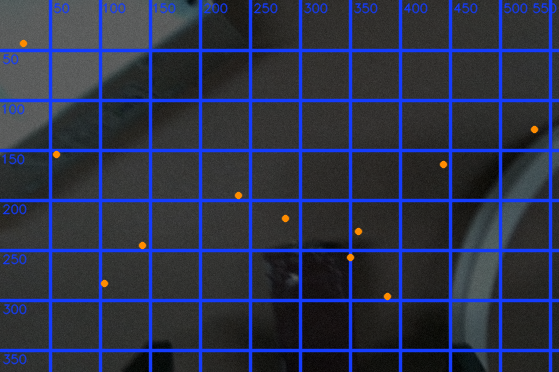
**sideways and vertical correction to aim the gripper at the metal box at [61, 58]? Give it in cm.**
Shift 7.1 centimeters to the left and 10.4 centimeters up.

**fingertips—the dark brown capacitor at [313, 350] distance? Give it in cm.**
Distance is 2.1 centimeters.

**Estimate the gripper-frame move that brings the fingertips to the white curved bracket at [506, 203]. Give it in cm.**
6.1 centimeters to the right, 6.1 centimeters up and 1.7 centimeters back, relative to the hand.

